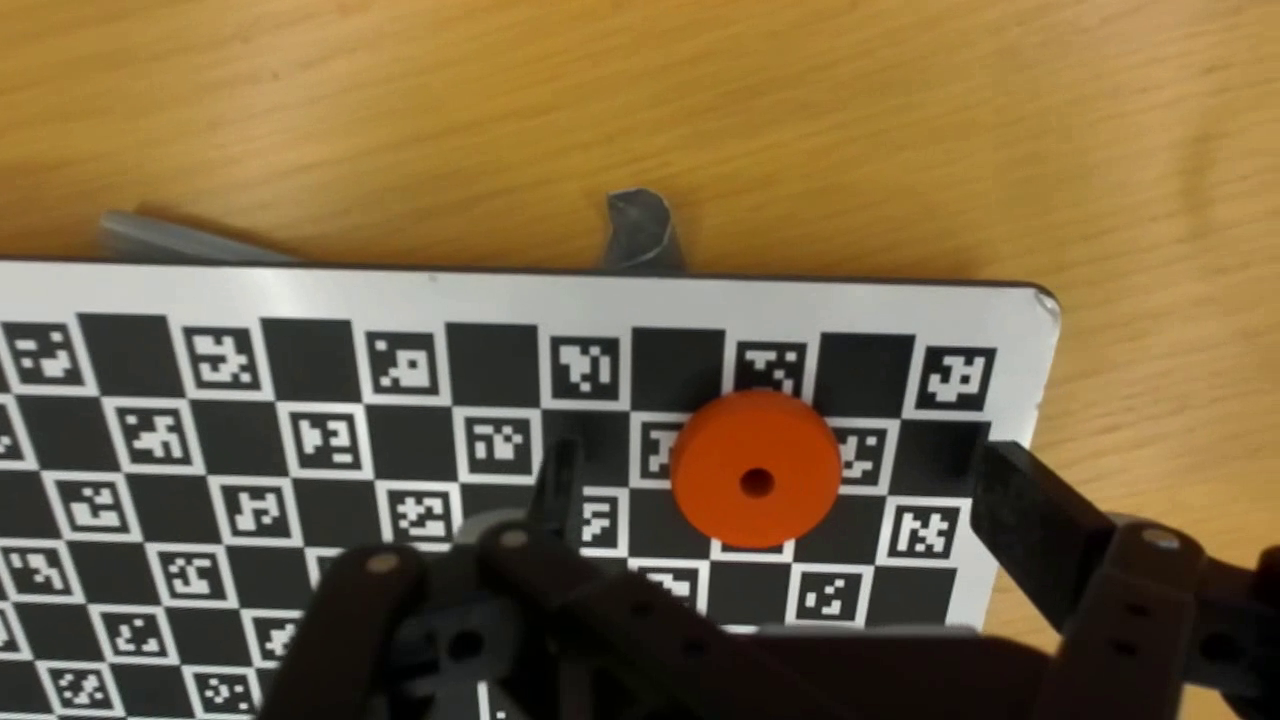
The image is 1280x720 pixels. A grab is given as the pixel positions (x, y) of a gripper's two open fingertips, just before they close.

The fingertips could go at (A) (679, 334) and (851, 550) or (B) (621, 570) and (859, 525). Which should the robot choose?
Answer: A

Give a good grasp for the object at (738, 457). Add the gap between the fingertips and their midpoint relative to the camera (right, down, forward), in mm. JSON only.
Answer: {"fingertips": [[624, 482], [887, 436]], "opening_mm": 60, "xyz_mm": [25, 21, 165]}

